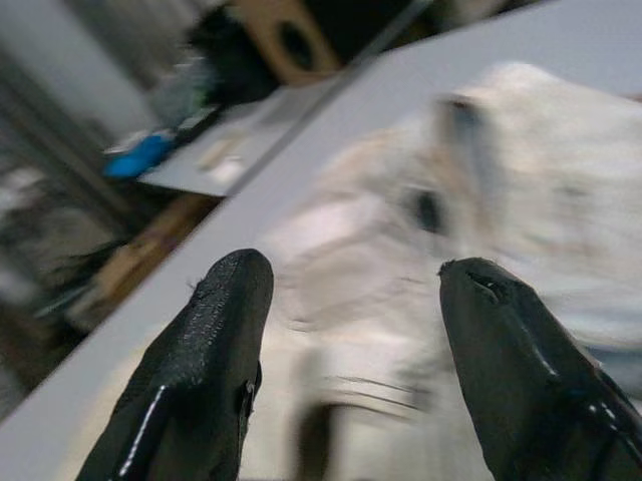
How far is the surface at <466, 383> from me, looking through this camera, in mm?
82

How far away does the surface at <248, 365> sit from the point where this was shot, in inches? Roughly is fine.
3

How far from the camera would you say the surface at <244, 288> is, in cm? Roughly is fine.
8

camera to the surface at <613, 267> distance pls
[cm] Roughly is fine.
17

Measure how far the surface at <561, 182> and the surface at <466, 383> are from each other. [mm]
181

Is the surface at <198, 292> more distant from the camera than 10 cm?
No

